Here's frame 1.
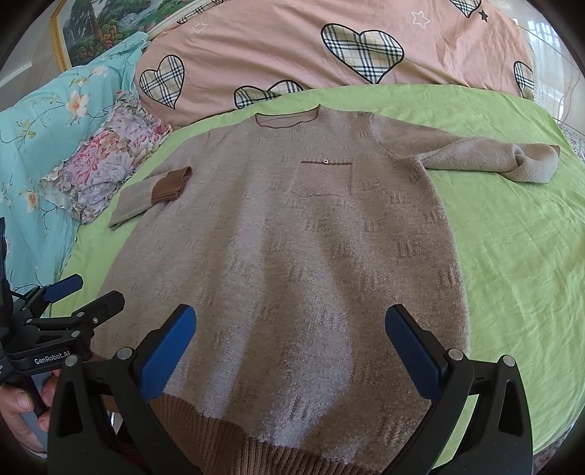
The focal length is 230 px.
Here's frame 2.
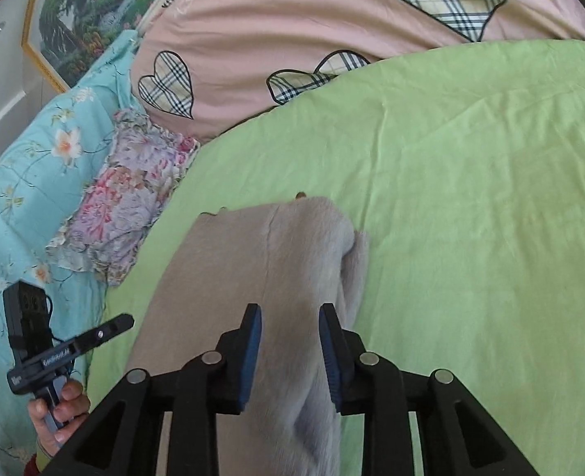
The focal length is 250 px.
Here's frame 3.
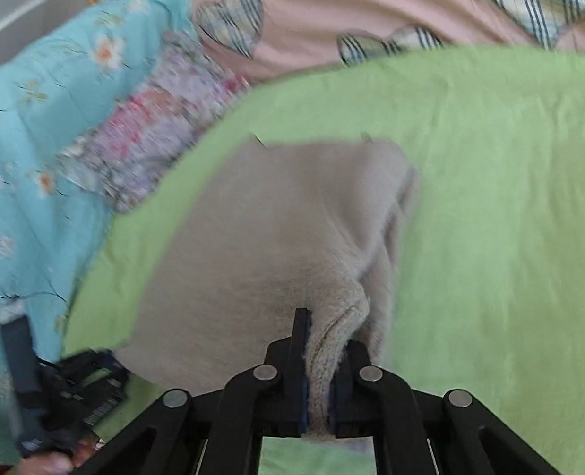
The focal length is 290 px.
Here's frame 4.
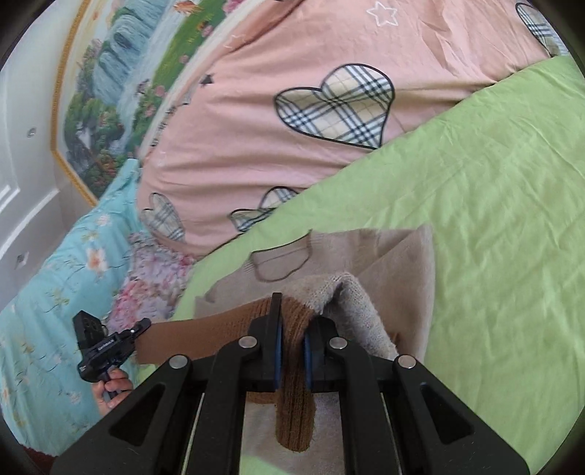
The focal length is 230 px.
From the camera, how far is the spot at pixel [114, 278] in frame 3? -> I'd say 0.393m.
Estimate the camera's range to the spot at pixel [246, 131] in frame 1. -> 0.442m or so.
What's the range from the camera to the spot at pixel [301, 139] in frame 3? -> Looks like 0.401m.
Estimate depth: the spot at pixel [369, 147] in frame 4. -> I'd estimate 0.363m.
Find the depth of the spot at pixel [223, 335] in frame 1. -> It's about 0.161m away.
